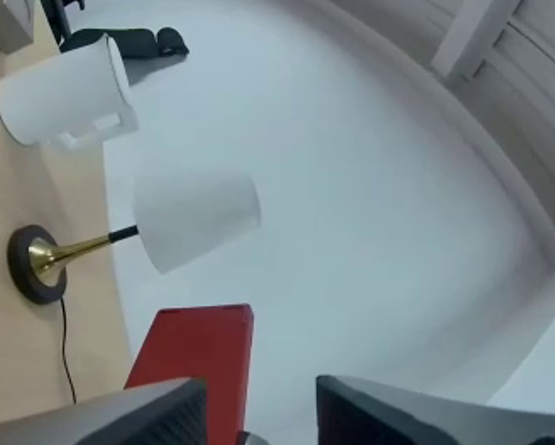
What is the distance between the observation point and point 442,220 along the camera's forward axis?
1052mm

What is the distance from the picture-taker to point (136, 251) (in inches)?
31.22

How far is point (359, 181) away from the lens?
1.085 m

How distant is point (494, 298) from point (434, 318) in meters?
0.379

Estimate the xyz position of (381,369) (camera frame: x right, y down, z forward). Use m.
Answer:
(0.340, 0.462, 0.713)

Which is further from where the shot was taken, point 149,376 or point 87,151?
point 87,151

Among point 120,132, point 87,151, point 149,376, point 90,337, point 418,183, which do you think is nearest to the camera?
point 149,376

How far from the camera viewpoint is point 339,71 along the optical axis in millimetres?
1557

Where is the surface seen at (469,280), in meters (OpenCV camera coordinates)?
(0.806, 0.223, 0.925)

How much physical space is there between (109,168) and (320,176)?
891 mm

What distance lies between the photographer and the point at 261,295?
30.87 inches

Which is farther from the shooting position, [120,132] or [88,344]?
[120,132]

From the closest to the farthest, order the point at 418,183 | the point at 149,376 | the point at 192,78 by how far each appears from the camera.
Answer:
the point at 149,376, the point at 418,183, the point at 192,78

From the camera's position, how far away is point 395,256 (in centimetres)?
92.5

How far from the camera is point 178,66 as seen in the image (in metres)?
1.397

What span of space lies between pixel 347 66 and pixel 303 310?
5.352ft

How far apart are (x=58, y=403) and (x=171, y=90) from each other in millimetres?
1444

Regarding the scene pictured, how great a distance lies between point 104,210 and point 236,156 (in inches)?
22.08

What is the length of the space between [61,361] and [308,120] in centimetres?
129.6

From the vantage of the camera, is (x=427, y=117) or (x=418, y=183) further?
(x=427, y=117)

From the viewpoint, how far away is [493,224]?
110.5 cm

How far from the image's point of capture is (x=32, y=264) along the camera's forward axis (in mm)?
298

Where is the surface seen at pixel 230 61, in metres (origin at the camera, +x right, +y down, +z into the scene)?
(-0.275, -1.014, 1.468)
